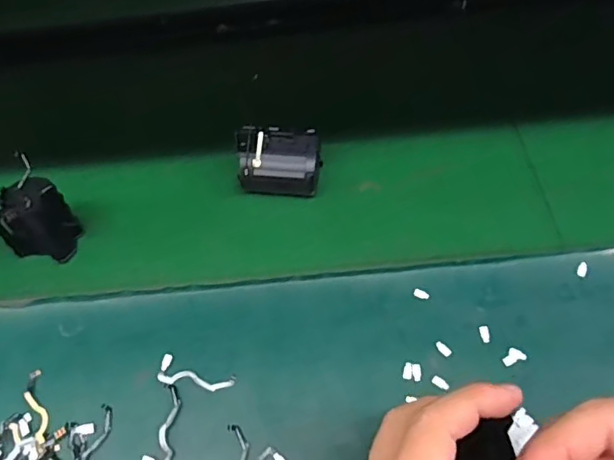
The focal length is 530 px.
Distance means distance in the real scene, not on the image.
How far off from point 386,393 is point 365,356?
0.027m

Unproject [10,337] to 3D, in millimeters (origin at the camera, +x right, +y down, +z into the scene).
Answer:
(-218, 78, 379)

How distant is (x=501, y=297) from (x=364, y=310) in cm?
9.6

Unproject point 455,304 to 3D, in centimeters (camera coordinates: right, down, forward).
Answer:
(10.3, 5.2, 38.0)

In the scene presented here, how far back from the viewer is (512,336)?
1.214 feet

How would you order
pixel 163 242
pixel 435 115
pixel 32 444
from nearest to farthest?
pixel 32 444 < pixel 163 242 < pixel 435 115

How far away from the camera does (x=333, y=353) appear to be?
370 millimetres

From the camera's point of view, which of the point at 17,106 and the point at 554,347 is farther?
the point at 17,106

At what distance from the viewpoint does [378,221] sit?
17.10 inches

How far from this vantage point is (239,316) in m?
0.382

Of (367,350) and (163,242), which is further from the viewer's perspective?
(163,242)

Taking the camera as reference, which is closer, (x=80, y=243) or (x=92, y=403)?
(x=92, y=403)

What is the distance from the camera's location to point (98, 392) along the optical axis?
14.21 inches

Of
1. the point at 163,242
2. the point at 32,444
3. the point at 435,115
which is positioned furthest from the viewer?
the point at 435,115

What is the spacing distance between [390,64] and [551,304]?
1.167 ft

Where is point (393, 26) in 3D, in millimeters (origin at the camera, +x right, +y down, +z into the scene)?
(99, -237, 602)

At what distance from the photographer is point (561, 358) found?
1.205ft

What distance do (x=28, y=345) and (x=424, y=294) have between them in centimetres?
28.9

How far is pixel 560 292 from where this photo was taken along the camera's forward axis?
383mm

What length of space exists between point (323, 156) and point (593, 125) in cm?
22.7

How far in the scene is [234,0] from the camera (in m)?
0.772

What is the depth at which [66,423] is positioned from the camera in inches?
13.82
